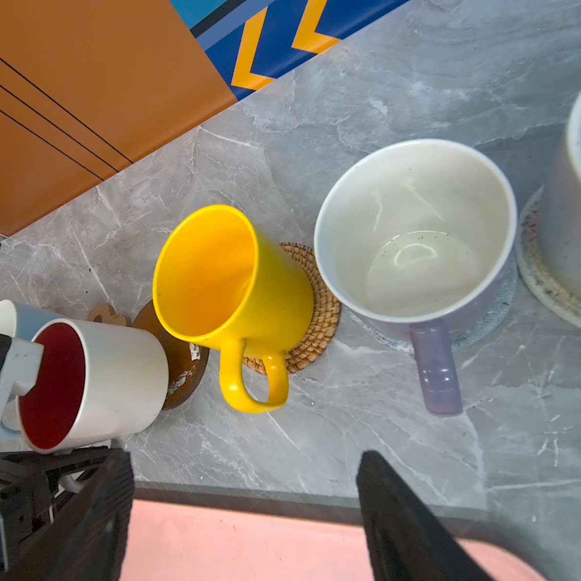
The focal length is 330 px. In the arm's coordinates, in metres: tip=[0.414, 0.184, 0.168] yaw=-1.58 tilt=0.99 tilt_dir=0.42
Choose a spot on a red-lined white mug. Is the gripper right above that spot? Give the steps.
Red-lined white mug: at (107, 383)
Where the gripper would land: (372, 444)
Offset right in the image ≈ -0.146 m
Offset up in the image ≈ 0.037 m
Image right, in the arm's axes = (cos(yaw), sin(yaw)) = (cos(-1.58), sin(-1.58)) = (-0.009, -1.000)
Image up, in the arm's axes = (-sin(yaw), cos(yaw)) = (1.000, -0.009)
Move = offset right × image right + offset up × image up = -0.146 × (-0.009, -1.000) + 0.037 × (1.000, -0.009) = (0.038, 0.146) m
Goal = tip + move = (0.414, 0.184) + (0.038, 0.146) = (0.452, 0.330) m
Distance to move = √(0.038² + 0.146²) = 0.151 m
Lined up (within 0.02 m)? 0.151 ≥ 0.02, so no
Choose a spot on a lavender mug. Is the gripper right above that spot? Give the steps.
Lavender mug: at (420, 236)
Where the gripper would land: (372, 444)
Offset right in the image ≈ 0.054 m
Offset up in the image ≈ 0.125 m
Image right, in the arm's axes = (cos(yaw), sin(yaw)) = (cos(-1.58), sin(-1.58)) = (-0.009, -1.000)
Image up, in the arm's axes = (-sin(yaw), cos(yaw)) = (1.000, -0.009)
Move = offset right × image right + offset up × image up = 0.054 × (-0.009, -1.000) + 0.125 × (1.000, -0.009) = (0.125, -0.055) m
Goal = tip + move = (0.414, 0.184) + (0.125, -0.055) = (0.539, 0.129) m
Distance to move = √(0.125² + (-0.055)²) = 0.137 m
Lined up (within 0.02 m)? 0.137 ≥ 0.02, so no
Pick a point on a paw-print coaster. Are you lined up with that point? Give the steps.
Paw-print coaster: at (102, 313)
Where the gripper would land: (372, 444)
Offset right in the image ≈ -0.300 m
Offset up in the image ≈ 0.132 m
Image right, in the arm's axes = (cos(yaw), sin(yaw)) = (cos(-1.58), sin(-1.58)) = (-0.009, -1.000)
Image up, in the arm's axes = (-sin(yaw), cos(yaw)) = (1.000, -0.009)
Move = offset right × image right + offset up × image up = -0.300 × (-0.009, -1.000) + 0.132 × (1.000, -0.009) = (0.135, 0.299) m
Goal = tip + move = (0.414, 0.184) + (0.135, 0.299) = (0.549, 0.483) m
Distance to move = √(0.135² + 0.299²) = 0.328 m
Lined up (within 0.02 m)? 0.328 ≥ 0.02, so no
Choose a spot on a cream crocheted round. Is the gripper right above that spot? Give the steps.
Cream crocheted round: at (550, 297)
Where the gripper would land: (372, 444)
Offset right in the image ≈ 0.110 m
Offset up in the image ≈ 0.072 m
Image right, in the arm's axes = (cos(yaw), sin(yaw)) = (cos(-1.58), sin(-1.58)) = (-0.009, -1.000)
Image up, in the arm's axes = (-sin(yaw), cos(yaw)) = (1.000, -0.009)
Move = offset right × image right + offset up × image up = 0.110 × (-0.009, -1.000) + 0.072 × (1.000, -0.009) = (0.071, -0.111) m
Goal = tip + move = (0.414, 0.184) + (0.071, -0.111) = (0.485, 0.073) m
Distance to move = √(0.071² + (-0.111)²) = 0.132 m
Lined up (within 0.02 m)? 0.132 ≥ 0.02, so no
